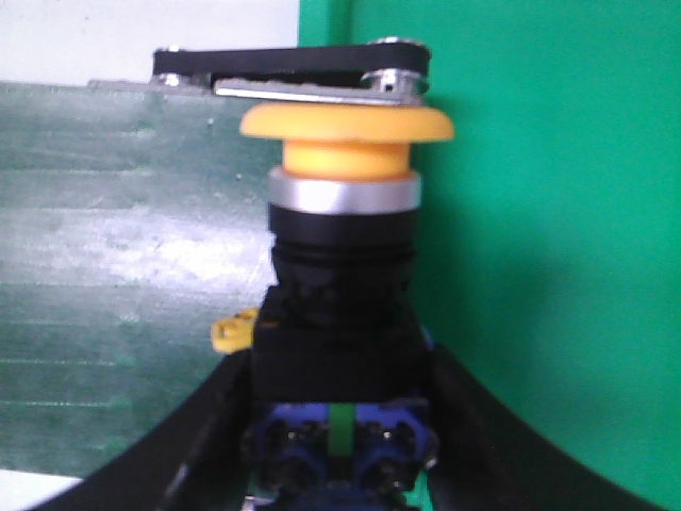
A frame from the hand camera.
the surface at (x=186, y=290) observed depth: 19.9 cm
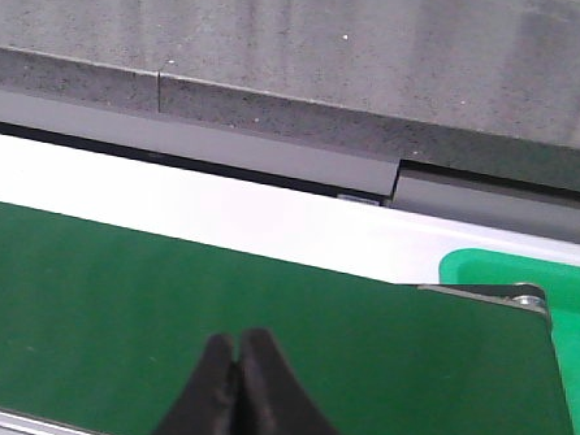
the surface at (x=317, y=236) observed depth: 53.9 cm
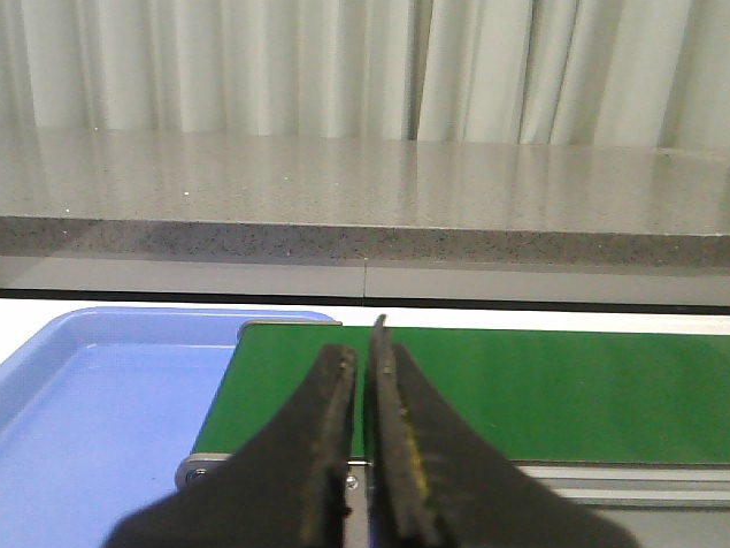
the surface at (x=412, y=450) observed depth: 7.7 cm
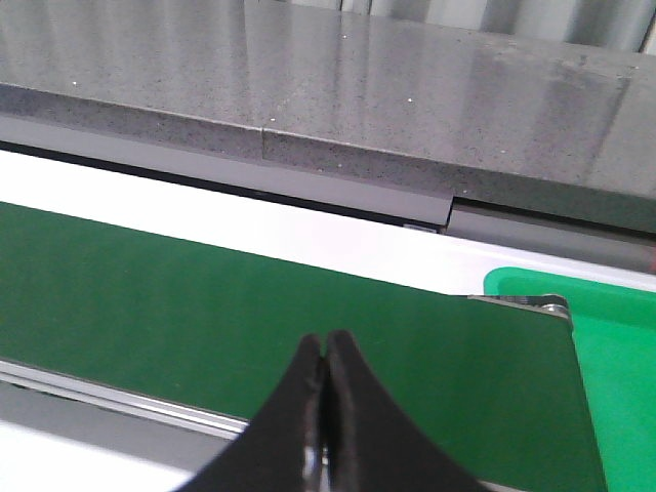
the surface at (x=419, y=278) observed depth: 51.5 cm
